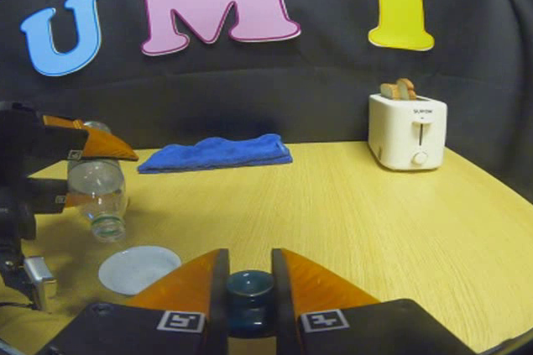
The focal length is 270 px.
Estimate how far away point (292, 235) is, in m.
0.330
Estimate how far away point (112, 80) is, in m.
0.636
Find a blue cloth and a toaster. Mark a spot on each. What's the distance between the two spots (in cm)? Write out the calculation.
Blue cloth: at (218, 152), depth ≈ 62.4 cm
Toaster: at (409, 121), depth ≈ 40.7 cm
Offset across the image ≈ 35.5 cm
Depth offset = 62.4 - 40.7 = 21.7 cm
Straight-line distance = √(offset across the image² + depth offset²) = √(35.5² + 21.7²) = 41.6 cm
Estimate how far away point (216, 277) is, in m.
0.108
